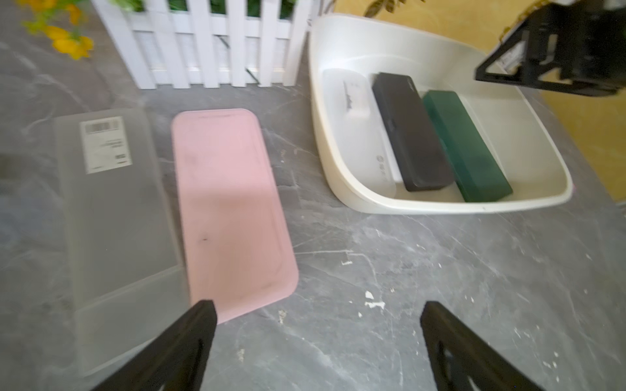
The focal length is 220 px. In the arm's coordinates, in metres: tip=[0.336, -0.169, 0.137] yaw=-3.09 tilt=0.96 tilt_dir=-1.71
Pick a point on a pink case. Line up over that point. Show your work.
Pink case: at (242, 267)
Spot straight below the gripper: (278, 309)
Offset right in the picture ~ -0.037 m
Offset up in the picture ~ 0.031 m
Picture right, in the arm's axes = (cos(yaw), sin(yaw)) = (cos(-3.09), sin(-3.09)) = (-0.999, -0.052)
Picture up, in the arm's axes = (-sin(yaw), cos(yaw)) = (0.052, -0.999)
Move = offset right * picture right + offset up * picture up = -0.037 * (-0.999, -0.052) + 0.031 * (0.052, -0.999) = (0.039, -0.029) m
Goal = tip + move = (0.336, -0.169) + (0.039, -0.029) = (0.375, -0.198) m
Length of the move = sqrt(0.039**2 + (-0.029)**2) = 0.049 m
Lined up before the move (within 0.02 m)? 0.049 >= 0.02, so no
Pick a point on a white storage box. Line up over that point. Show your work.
White storage box: at (366, 46)
Spot straight below the gripper: (278, 309)
Offset right in the picture ~ 0.106 m
Offset up in the picture ~ 0.349 m
Picture right, in the arm's axes = (cos(yaw), sin(yaw)) = (cos(-3.09), sin(-3.09)) = (-0.999, -0.052)
Picture up, in the arm's axes = (-sin(yaw), cos(yaw)) = (0.052, -0.999)
Move = offset right * picture right + offset up * picture up = 0.106 * (-0.999, -0.052) + 0.349 * (0.052, -0.999) = (-0.088, -0.354) m
Goal = tip + move = (0.336, -0.169) + (-0.088, -0.354) = (0.248, -0.523) m
Length of the move = sqrt((-0.088)**2 + (-0.354)**2) = 0.365 m
Lined up before the move (within 0.02 m)? 0.365 >= 0.02, so no
